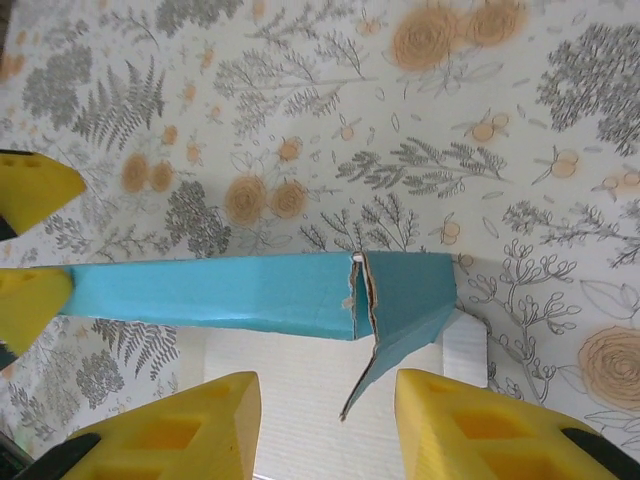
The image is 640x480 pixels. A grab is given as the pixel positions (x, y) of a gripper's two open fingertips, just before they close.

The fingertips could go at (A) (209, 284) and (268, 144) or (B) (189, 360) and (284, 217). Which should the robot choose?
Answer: B

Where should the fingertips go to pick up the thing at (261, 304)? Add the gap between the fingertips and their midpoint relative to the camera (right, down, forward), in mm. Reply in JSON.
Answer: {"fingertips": [[215, 239], [215, 345]], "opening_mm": 50, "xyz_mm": [-51, 24, 184]}

